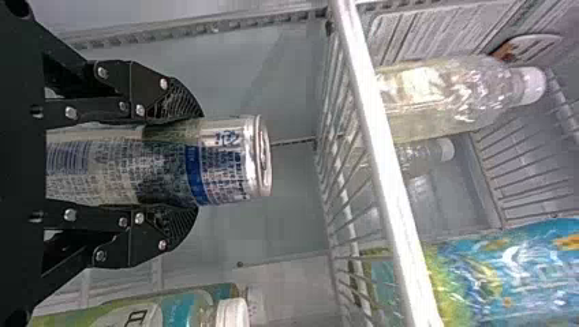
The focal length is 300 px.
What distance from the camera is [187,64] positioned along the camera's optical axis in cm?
28.1

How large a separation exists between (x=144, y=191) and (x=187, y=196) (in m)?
0.021

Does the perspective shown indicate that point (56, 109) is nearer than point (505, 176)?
Yes

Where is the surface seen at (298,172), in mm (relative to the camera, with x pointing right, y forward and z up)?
(7, 525, -18)

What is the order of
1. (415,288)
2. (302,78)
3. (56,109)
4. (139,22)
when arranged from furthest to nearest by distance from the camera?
1. (302,78)
2. (139,22)
3. (415,288)
4. (56,109)

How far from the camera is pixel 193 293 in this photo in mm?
220

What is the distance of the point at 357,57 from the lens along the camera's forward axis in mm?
179

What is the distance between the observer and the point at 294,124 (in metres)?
0.446

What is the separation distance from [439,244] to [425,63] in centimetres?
13.3

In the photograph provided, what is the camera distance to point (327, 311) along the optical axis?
1.472 feet

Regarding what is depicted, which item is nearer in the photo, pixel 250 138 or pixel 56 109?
pixel 56 109

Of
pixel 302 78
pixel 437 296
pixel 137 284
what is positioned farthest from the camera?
pixel 137 284

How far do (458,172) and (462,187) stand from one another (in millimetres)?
27

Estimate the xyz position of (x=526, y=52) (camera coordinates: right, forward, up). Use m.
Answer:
(0.262, 0.332, 0.124)

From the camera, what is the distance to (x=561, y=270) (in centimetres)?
18.7

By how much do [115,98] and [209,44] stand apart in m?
0.165

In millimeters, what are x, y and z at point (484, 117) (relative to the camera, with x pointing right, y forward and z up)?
(143, 221, 33)

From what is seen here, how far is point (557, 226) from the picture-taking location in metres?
0.207

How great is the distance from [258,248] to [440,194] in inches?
12.88

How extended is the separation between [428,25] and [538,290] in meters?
0.231

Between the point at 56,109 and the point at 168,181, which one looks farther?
the point at 168,181

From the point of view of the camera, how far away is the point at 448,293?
0.601 feet

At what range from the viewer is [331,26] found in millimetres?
237
